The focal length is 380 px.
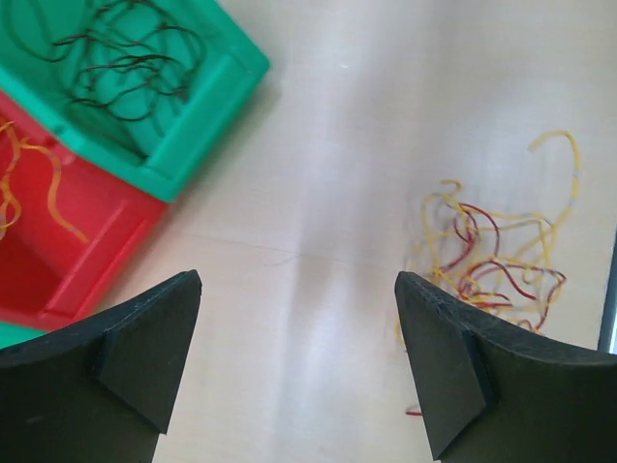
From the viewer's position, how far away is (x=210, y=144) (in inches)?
10.29

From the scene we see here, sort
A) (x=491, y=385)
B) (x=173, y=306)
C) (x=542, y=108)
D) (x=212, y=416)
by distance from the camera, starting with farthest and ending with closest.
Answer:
(x=212, y=416) > (x=542, y=108) > (x=173, y=306) > (x=491, y=385)

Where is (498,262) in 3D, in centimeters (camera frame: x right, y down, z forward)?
(12.5, 2.0, 24.8)

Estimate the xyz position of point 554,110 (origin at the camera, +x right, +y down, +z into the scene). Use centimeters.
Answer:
(16.2, -8.0, 24.7)

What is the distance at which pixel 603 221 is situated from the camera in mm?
238

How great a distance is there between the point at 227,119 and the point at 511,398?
0.777 feet

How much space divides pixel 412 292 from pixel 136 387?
0.090 m

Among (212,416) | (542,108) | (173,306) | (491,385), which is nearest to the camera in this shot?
(491,385)

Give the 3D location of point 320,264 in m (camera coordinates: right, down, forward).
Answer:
(0.008, 0.024, 0.268)

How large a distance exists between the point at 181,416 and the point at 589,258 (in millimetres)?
303

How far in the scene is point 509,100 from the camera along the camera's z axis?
0.829 ft

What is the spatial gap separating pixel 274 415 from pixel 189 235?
0.145 metres

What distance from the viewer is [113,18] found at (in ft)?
0.981

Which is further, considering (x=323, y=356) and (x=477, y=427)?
(x=323, y=356)

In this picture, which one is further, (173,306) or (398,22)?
(398,22)

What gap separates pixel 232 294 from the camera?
27.8 centimetres

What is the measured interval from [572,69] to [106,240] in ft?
1.077

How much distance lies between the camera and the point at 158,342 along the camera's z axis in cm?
11.3

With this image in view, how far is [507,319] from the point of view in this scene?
245 mm

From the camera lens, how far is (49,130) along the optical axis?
21.9 cm

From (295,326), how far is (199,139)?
14.4cm

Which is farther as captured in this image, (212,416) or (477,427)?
(212,416)

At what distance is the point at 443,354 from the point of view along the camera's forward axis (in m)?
0.101
